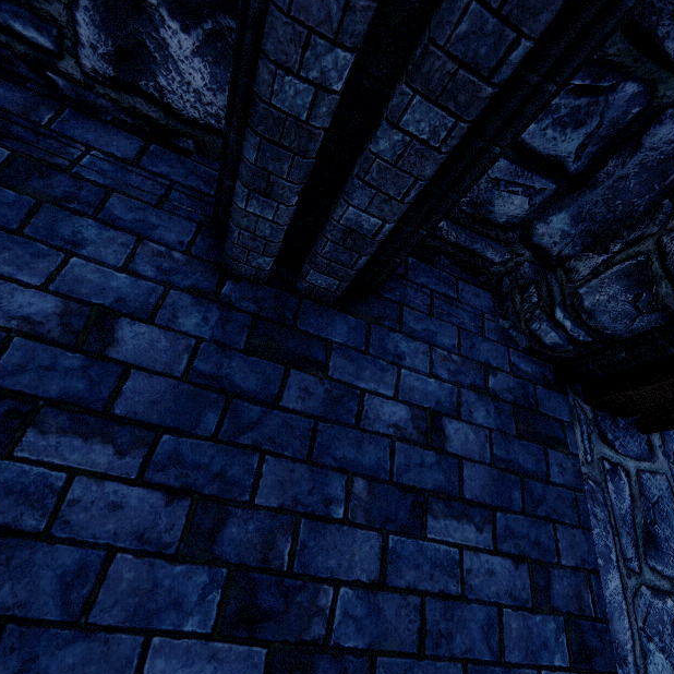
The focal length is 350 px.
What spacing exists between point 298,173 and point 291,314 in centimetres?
69

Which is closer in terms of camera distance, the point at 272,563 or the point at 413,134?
the point at 413,134

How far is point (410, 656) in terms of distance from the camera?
1.26 meters

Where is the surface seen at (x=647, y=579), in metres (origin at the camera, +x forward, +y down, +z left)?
(1.82, 1.26, -1.62)

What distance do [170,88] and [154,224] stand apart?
0.61 meters

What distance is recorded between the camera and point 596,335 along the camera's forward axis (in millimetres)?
1926

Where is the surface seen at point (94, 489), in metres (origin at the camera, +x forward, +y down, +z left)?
(1.11, 0.48, 0.77)

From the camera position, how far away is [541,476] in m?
1.83

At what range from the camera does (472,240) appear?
2029 mm

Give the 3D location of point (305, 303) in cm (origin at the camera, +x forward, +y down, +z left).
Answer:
(171, -16, 15)

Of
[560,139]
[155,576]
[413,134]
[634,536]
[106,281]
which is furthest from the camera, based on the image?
[634,536]

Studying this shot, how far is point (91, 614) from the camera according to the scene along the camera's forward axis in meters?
0.99

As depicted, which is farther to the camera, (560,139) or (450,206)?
(560,139)

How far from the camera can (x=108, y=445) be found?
1.17 meters

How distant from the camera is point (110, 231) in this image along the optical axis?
1478 mm

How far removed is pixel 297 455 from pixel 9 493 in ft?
2.91

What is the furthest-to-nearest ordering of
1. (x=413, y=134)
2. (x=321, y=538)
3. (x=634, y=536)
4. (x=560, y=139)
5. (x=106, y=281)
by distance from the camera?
(x=634, y=536)
(x=560, y=139)
(x=106, y=281)
(x=321, y=538)
(x=413, y=134)

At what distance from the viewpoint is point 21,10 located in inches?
54.8

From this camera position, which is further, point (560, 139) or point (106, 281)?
point (560, 139)

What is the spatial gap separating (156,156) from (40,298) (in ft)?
2.95

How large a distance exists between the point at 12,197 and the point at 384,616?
215 cm

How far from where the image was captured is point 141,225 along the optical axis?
5.07 feet

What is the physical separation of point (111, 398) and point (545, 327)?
2.21 m
